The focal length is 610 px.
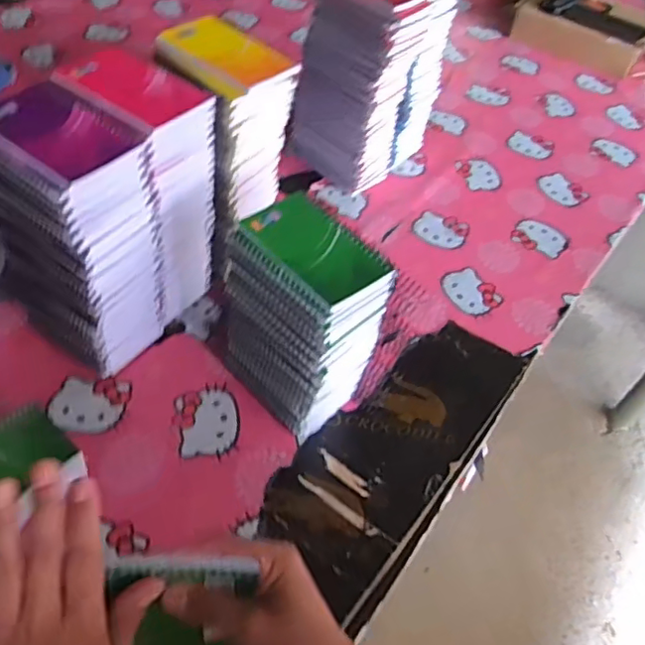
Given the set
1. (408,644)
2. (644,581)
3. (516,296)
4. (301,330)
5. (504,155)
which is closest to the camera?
(301,330)

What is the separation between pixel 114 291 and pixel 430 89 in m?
0.626

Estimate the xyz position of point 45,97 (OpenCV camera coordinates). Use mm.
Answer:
(-255, -207, 553)

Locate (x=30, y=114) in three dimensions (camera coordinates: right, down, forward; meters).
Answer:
(-0.259, -0.184, 0.533)

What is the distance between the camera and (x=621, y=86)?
1.313 m

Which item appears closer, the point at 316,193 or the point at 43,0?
the point at 316,193

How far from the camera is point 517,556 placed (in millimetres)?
1594

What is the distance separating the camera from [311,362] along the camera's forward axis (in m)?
0.570

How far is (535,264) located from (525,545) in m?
0.967

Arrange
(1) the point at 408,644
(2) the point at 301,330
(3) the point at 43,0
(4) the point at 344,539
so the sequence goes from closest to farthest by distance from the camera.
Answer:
(2) the point at 301,330 < (4) the point at 344,539 < (3) the point at 43,0 < (1) the point at 408,644

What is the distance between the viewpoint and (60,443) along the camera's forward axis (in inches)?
23.33

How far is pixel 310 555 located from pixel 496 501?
3.677ft

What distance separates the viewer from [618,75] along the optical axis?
4.313 ft

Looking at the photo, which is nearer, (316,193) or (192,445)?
(192,445)

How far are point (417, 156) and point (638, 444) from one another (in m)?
1.361

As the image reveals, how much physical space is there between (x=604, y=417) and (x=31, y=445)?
5.984ft

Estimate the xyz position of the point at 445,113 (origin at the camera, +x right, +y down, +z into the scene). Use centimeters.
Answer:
(23.4, -40.1, 118.1)

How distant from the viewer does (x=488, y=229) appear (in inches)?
38.29

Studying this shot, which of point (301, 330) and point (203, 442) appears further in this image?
point (203, 442)

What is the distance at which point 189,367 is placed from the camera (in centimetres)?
72.4

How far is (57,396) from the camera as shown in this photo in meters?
0.680

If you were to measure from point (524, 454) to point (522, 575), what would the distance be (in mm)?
299

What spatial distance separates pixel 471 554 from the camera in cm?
156.1
